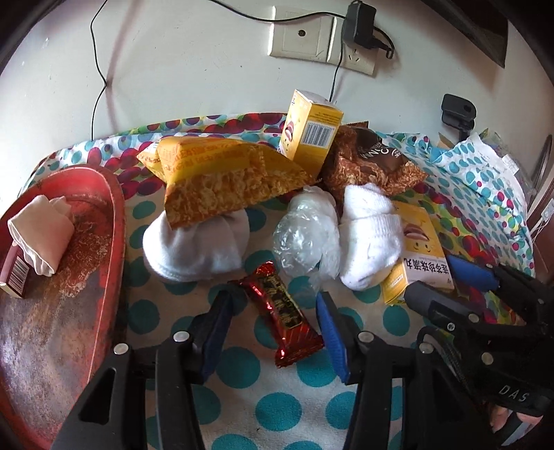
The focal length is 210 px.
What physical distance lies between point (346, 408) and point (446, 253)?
18.4 centimetres

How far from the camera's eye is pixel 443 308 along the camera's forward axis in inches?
3.35

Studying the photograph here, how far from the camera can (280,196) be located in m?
0.191

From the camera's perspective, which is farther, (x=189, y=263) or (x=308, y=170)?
(x=308, y=170)

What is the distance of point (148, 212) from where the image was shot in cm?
16.8

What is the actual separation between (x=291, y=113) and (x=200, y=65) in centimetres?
17.1

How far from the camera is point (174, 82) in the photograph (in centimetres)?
21.5

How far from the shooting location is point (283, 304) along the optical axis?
11.2 centimetres

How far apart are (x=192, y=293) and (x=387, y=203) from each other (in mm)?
141

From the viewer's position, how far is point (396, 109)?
0.301 metres

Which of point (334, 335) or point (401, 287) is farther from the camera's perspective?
point (401, 287)

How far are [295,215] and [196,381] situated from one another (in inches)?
3.83

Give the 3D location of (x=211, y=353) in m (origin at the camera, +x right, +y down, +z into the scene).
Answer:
(-0.025, 0.046, 0.074)

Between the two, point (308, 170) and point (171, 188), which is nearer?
point (171, 188)

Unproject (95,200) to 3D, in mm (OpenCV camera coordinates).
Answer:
(-196, -42, 170)

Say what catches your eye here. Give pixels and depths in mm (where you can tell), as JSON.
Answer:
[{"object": "yellow snack bag", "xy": [225, 180], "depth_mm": 112}, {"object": "red-wrapped candy bar", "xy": [280, 312], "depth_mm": 109}, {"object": "folded cloth", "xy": [42, 235]}, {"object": "upright yellow box", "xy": [312, 132], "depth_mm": 153}, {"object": "brown snack bag", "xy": [374, 163], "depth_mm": 178}, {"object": "red tray", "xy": [114, 208], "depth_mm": 116}]

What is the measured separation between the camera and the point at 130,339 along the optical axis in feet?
0.332

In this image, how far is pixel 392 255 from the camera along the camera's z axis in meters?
0.115
